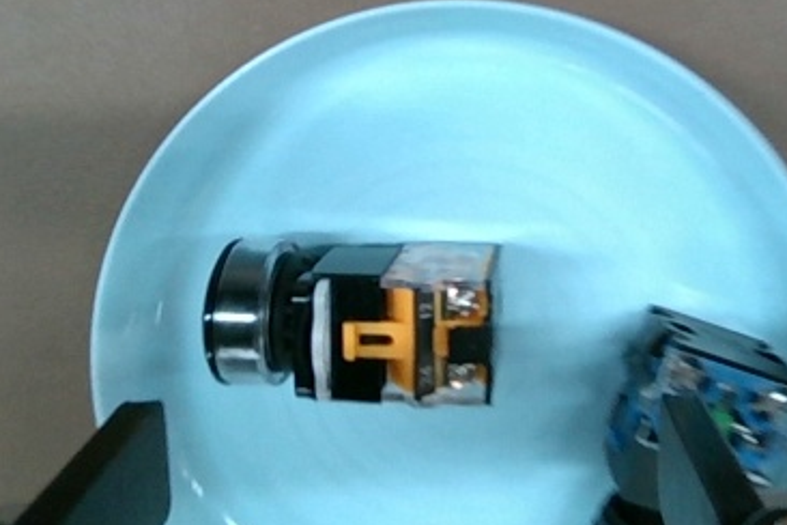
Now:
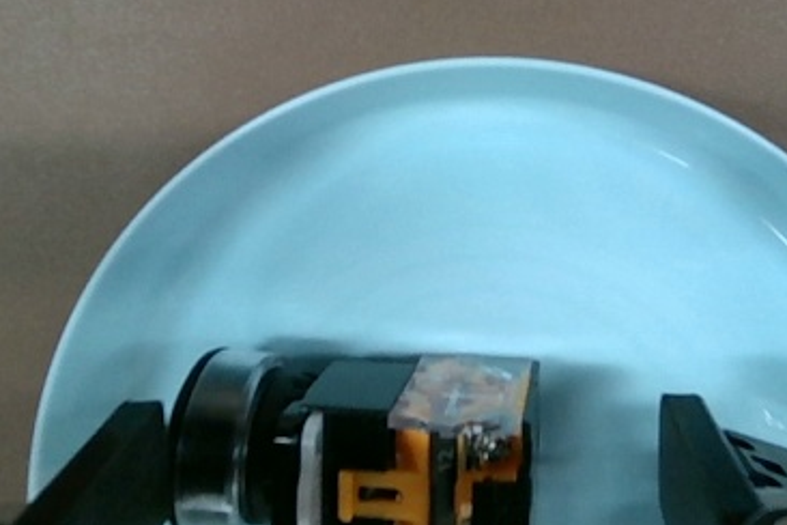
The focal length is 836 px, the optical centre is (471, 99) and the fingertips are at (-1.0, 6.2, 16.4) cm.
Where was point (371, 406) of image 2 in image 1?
[367, 273]
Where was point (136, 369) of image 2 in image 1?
[174, 256]
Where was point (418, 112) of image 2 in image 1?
[405, 44]
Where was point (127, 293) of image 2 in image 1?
[166, 193]
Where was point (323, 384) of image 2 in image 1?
[328, 260]
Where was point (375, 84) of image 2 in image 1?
[368, 21]
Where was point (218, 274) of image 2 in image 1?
[239, 179]
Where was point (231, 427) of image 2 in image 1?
[255, 294]
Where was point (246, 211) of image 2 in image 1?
[262, 126]
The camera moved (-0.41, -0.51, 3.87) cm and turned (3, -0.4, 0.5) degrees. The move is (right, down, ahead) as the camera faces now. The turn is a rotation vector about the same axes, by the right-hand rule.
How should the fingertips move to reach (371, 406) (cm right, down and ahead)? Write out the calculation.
In image 1: (367, 273)
Lens distortion: small
Corrected for the turn = (367, 273) rotated by (-3, 0.4, -0.5) degrees = (373, 320)
Parallax in y = 320 − 406 = -86 px
Pixels from centre = 320 − 99 = 221 px
Depth = (focal length × move down − pixels from centre × move ahead) ÷ parallax = (836 × (-0.51) − 221 × 3.87) ÷ (-86) = (-426.36 − 855.27) ÷ (-86) = -1281.63 ÷ (-86) = 14.9 cm
Right of the camera = (x − centre x) × depth ÷ focal length = (371 − 471) × 14.9 ÷ 836 = -1.8 cm
Down from the camera = (y − centre y) × depth ÷ focal length = (406 − 99) × 14.9 ÷ 836 = 5.5 cm
Offset = (right, down, depth) − fingertips = (-1.8, 5.5, 14.9) − (-1.0, 6.2, 16.4) = (-0.8, -0.7, -1.5) cm
Is that point where the fingertips would close? yes
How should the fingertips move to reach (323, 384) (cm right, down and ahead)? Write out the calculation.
In image 1: (328, 260)
Lens distortion: small
Corrected for the turn = (328, 260) rotated by (-3, 0.4, -0.5) degrees = (334, 307)
Parallax in y = 307 − 384 = -77 px
Pixels from centre = 307 − 99 = 208 px
Depth = (focal length × move down − pixels from centre × move ahead) ÷ parallax = (836 × (-0.51) − 208 × 3.87) ÷ (-77) = (-426.36 − 804.96) ÷ (-77) = -1231.32 ÷ (-77) = 16.0 cm
Right of the camera = (x − centre x) × depth ÷ focal length = (323 − 471) × 16.0 ÷ 836 = -2.8 cm
Down from the camera = (y − centre y) × depth ÷ focal length = (384 − 99) × 16.0 ÷ 836 = 5.5 cm
Offset = (right, down, depth) − fingertips = (-2.8, 5.5, 16.0) − (-1.0, 6.2, 16.4) = (-1.8, -0.7, -0.4) cm
Is that point where the fingertips would close? yes
